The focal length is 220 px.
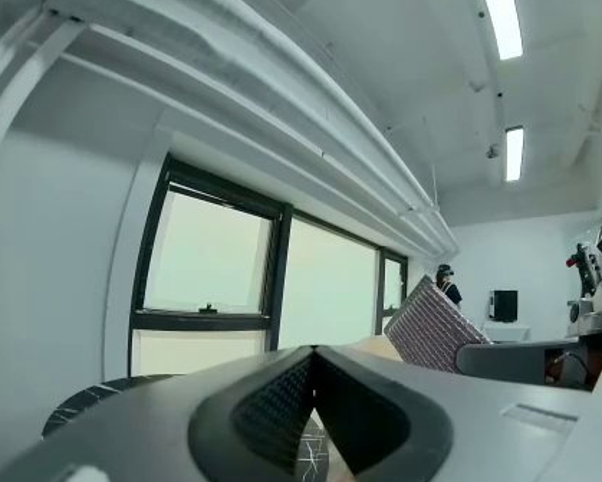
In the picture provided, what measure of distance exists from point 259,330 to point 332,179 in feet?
4.171

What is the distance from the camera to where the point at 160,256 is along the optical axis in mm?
1119

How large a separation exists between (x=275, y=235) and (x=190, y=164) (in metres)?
0.752

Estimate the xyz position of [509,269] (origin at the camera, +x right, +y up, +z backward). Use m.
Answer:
(3.586, -0.502, -2.833)

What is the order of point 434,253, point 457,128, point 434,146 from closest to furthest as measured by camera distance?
point 457,128
point 434,146
point 434,253

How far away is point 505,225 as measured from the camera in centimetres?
307.9

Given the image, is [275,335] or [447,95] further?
[447,95]

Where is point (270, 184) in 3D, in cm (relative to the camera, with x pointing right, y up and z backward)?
(-19.9, 36.8, -139.5)

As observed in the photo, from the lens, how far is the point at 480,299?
3.031m

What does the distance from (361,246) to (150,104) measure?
2.387 metres

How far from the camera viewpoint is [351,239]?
2.385 m

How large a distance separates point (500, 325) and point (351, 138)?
3433mm

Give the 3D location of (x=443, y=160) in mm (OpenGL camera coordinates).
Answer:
(2332, 1337, -3055)

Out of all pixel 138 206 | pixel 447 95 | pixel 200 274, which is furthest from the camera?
pixel 447 95

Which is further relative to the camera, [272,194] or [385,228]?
[385,228]

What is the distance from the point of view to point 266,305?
4.939 ft

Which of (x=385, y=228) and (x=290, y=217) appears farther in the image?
(x=385, y=228)

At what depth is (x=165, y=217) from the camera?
115.4cm

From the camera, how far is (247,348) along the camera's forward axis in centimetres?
141.7

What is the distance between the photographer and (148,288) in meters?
1.058

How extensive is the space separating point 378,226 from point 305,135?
1.417 metres

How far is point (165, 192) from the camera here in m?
1.096

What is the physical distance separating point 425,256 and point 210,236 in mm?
3573
